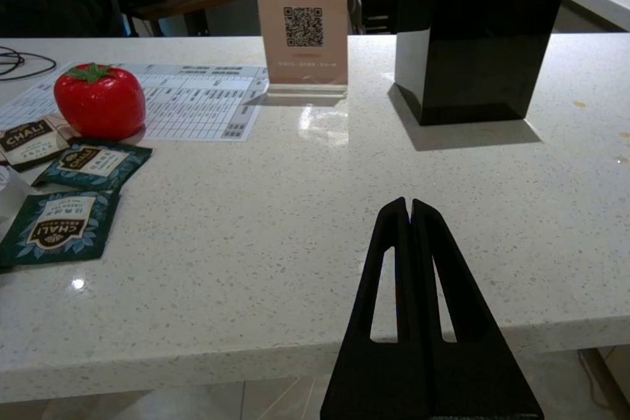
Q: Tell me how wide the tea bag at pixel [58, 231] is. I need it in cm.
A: My estimate is 8.2 centimeters.
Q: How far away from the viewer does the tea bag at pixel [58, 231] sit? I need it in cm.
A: Maybe 33.0 centimeters.
